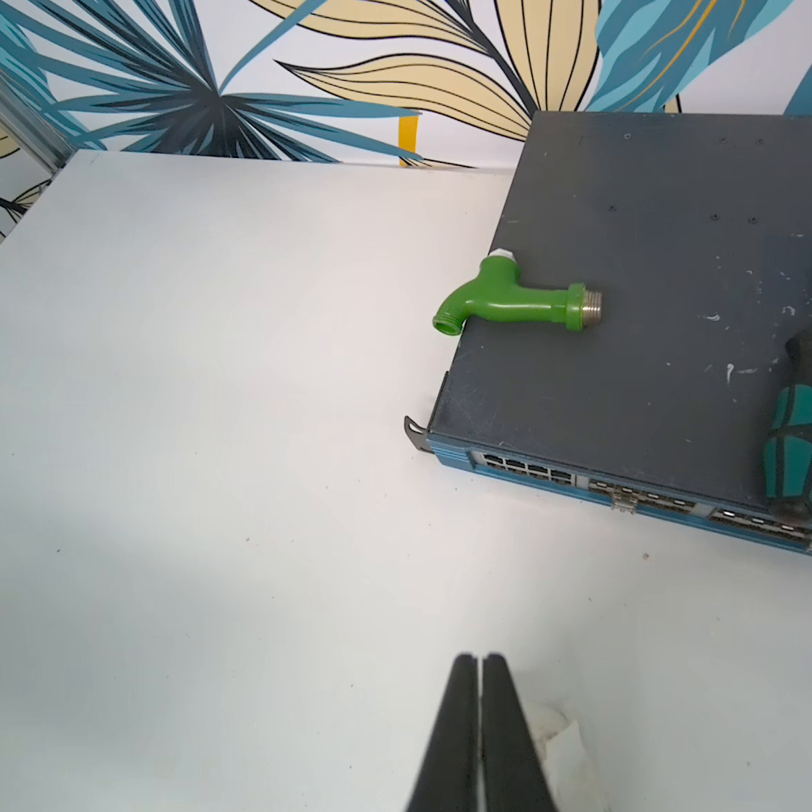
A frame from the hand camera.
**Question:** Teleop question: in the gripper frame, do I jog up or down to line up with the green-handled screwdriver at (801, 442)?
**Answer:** The gripper should go down.

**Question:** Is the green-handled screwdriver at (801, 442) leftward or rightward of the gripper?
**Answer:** Right, no doubt.

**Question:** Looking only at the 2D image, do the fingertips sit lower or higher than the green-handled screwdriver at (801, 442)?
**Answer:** The fingertips are lower in the 2D image.

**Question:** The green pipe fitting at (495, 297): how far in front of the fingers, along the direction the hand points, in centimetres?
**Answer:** About 23.4 cm, forward only.

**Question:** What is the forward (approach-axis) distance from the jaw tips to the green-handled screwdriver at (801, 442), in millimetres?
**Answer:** Around 129 mm forward.

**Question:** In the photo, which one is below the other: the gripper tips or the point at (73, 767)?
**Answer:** In the photo, the point at (73, 767) is below the gripper tips.

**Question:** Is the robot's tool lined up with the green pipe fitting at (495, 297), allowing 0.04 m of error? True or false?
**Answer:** true

